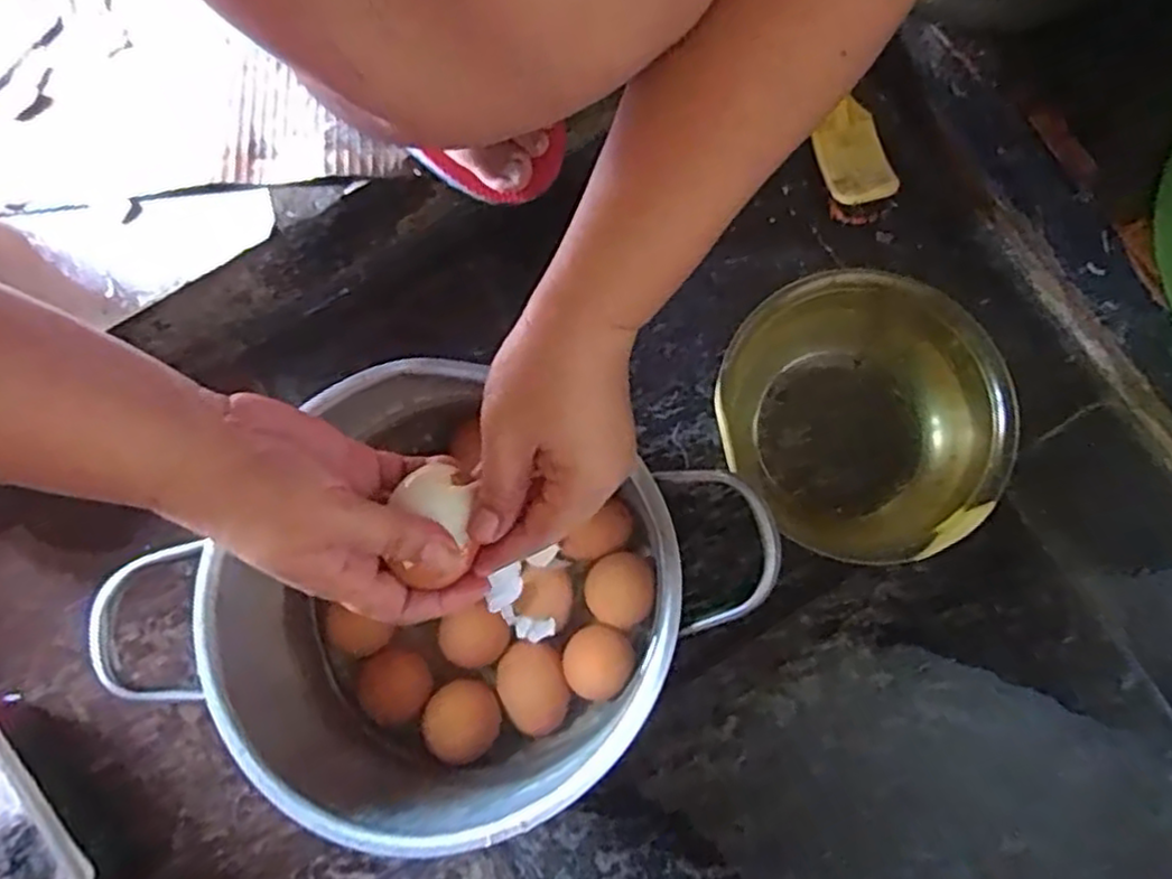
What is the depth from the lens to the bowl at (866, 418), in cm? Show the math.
Edges: (715, 416), (1019, 416)
True size parallel to the image plane: about 19.5 cm
Size in the image = 1019 - 715 = 304 px
Focal length: about 750 px
Distance from the camera = focal length * true size / size in the image = 750 * 19.5 / 304 = 48.1 cm
